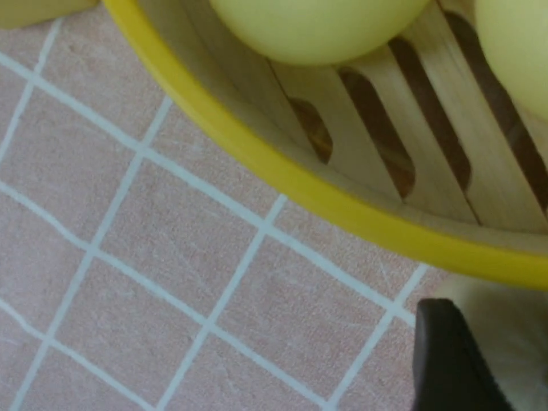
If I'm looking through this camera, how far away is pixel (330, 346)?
0.158 m.

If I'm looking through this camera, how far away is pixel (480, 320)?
0.119 m.

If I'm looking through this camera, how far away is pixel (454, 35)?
0.119 m.

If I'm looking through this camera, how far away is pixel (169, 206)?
0.166 m.

